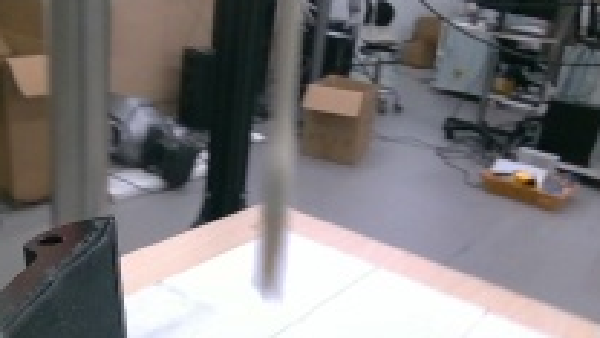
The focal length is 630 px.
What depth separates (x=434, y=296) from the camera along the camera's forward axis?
0.626 metres

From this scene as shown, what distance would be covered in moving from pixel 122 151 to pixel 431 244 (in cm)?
128.1

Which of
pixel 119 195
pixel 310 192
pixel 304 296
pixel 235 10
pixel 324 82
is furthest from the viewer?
pixel 324 82

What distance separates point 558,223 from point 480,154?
0.940m

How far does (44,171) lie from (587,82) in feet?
9.165

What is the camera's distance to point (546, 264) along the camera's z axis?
2249 mm

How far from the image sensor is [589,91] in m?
3.423

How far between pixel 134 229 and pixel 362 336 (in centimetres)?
167.6

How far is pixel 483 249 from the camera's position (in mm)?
2306

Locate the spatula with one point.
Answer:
(278, 137)

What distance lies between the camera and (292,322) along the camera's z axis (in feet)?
1.788

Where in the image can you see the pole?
(79, 93)

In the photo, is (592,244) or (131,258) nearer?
(131,258)

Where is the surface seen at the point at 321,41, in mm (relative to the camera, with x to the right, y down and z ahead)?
(128, -729, 3704)

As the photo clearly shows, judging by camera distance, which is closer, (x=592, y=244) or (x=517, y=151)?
(x=592, y=244)

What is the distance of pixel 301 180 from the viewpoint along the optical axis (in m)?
2.795

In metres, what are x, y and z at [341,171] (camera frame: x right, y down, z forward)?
(0.199, 0.017, 2.971)

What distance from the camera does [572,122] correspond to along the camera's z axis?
3322mm

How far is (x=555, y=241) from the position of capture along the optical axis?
8.150 feet
